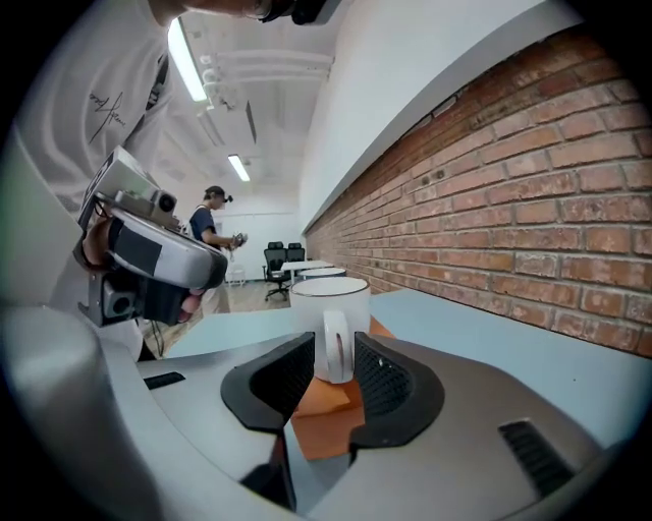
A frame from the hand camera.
How much distance lies between point x=223, y=171 and the white cup at x=328, y=301, point to point? -> 177 in
Which has the lower depth value, point x=220, y=321 or point x=336, y=256? -> point x=220, y=321
I need to know: is the white cup at x=328, y=301 nearer the camera than point x=260, y=136 is? Write 1 for yes and 0 for no. -> 1
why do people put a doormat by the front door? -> To wipe dirt off their shoes.
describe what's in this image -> A gripper with black fingertips is at a white mug with a dark rim on a light table beside a brick wall, with people holding handheld devices and black office chairs in the room.
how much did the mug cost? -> Can't tell from the photo.
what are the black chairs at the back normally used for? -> They're for sitting on, usually at a desk.
Looking at this photo, would you say point x=277, y=292 is nearer to the camera than point x=451, y=137? Write 1 for yes and 0 for no. -> 0
